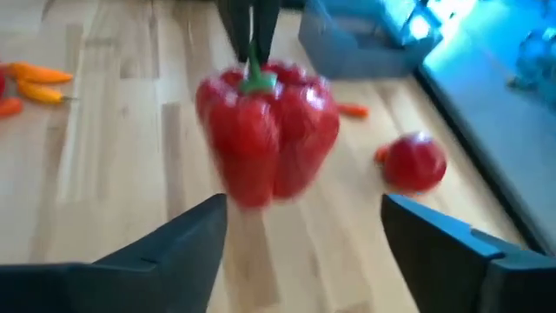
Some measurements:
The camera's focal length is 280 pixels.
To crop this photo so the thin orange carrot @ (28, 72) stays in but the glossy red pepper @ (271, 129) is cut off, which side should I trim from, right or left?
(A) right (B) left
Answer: A
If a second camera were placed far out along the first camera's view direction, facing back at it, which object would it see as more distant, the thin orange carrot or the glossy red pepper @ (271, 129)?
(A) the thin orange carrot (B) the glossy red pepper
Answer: B
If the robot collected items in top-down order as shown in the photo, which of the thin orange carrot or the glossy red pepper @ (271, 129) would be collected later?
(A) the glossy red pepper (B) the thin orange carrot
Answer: A
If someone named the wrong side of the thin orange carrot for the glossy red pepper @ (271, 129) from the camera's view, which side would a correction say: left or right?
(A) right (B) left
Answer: A
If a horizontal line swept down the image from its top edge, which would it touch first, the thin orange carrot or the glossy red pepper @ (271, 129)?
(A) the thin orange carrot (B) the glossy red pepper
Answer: A
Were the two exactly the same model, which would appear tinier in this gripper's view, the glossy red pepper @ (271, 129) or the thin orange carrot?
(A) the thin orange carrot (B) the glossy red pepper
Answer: A
